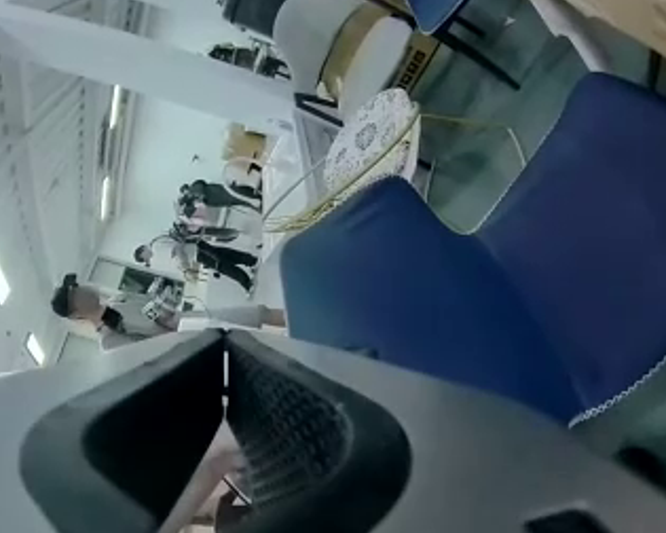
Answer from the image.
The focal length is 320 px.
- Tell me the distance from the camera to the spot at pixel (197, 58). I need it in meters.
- 1.35 m.
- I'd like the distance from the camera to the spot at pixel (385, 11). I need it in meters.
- 1.03 m.
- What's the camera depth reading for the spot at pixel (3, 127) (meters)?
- 1.44 m.
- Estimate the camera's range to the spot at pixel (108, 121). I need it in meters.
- 3.05 m.
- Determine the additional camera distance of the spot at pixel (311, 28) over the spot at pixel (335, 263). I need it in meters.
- 0.65 m.
